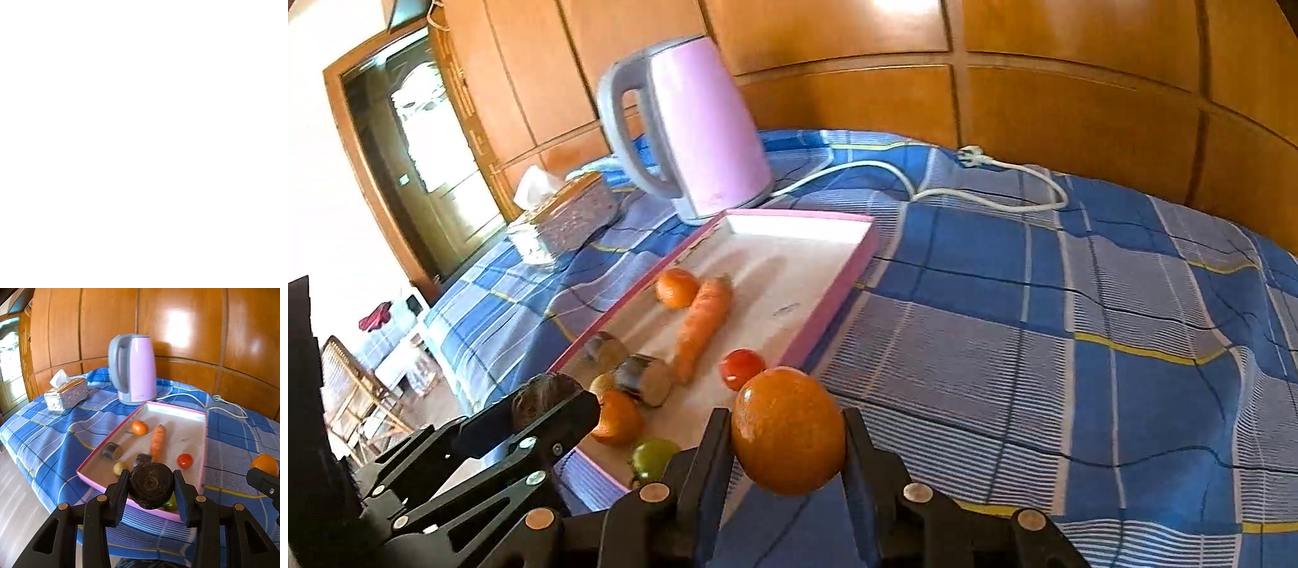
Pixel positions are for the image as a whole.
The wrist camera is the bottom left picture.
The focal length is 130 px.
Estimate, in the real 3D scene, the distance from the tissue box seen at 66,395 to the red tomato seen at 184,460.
My estimate is 0.44 m.
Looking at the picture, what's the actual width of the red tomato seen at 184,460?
My estimate is 0.03 m.
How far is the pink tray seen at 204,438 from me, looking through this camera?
I'd estimate 0.26 m.
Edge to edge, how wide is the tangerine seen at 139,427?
I'd say 0.04 m.
